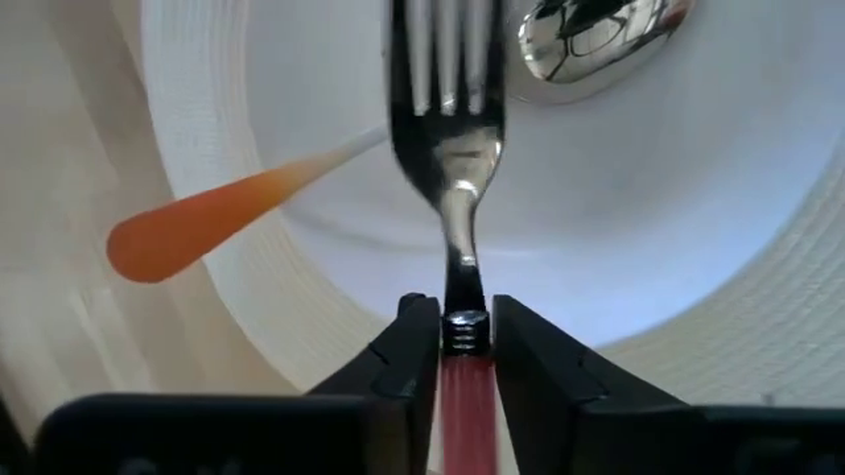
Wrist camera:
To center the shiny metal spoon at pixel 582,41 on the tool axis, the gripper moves 44 millimeters to the right and 70 millimeters up.
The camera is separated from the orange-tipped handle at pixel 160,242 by 121 millimeters.
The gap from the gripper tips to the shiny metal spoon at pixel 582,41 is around 106 millimeters.
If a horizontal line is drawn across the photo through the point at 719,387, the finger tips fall above it.
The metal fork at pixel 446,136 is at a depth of 114 millimeters.
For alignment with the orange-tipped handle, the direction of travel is left.
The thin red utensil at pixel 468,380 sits 20 millimeters from the gripper's fingertips.
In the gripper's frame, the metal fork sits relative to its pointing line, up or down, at 43 millimeters up.
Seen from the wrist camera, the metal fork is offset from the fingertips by 5 millimeters to the left.
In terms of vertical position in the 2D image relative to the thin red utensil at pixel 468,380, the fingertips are further up.
